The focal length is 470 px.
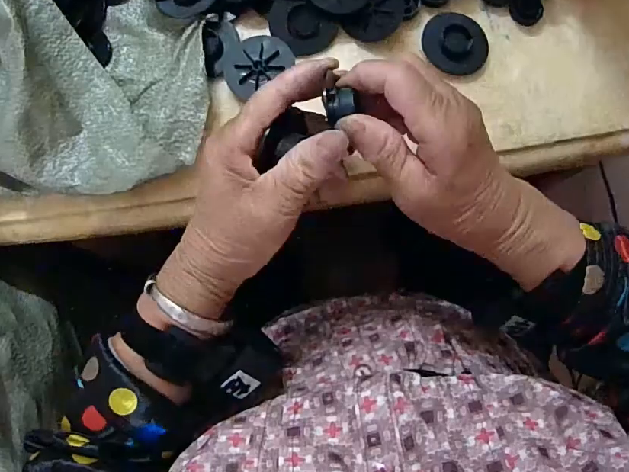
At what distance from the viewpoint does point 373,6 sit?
313 mm

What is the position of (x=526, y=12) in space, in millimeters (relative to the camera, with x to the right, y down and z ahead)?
(175, -168, 315)

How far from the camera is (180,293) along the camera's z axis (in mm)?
265

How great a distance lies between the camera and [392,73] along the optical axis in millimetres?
224

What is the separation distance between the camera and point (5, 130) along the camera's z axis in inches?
11.27

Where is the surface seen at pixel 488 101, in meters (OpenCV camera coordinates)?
(0.131, -0.094, 0.322)

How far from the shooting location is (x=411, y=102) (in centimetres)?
22.1

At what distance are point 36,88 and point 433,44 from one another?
11.66 inches

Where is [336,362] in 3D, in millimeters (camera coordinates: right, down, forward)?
(17, 91, 328)

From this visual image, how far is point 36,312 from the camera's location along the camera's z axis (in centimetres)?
40.0

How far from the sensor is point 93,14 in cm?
33.7

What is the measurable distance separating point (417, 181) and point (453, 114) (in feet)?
0.130

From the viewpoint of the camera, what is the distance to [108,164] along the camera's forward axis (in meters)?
0.312

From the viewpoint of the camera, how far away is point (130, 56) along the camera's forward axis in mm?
336

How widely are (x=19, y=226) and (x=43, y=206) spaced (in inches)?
1.41
